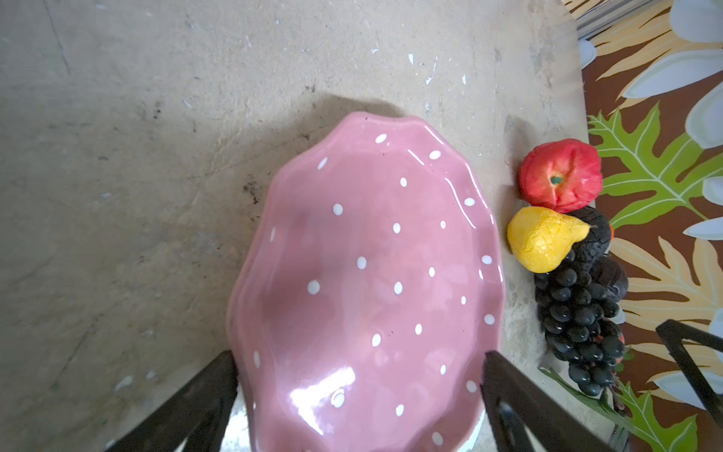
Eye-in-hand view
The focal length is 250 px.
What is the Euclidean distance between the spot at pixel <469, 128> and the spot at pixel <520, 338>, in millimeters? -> They're about 209 mm apart.
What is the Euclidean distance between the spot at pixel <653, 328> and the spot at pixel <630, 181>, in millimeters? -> They're about 260 mm apart.
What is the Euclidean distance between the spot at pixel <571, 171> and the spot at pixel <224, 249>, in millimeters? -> They're about 289 mm apart.
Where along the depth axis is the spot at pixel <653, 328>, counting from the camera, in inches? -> Roughly 18.4 in.
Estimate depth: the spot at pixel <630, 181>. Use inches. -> The camera is 19.3 in from the spot at pixel <630, 181>.
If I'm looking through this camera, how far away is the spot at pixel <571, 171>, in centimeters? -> Roughly 23.4 cm from the viewpoint.
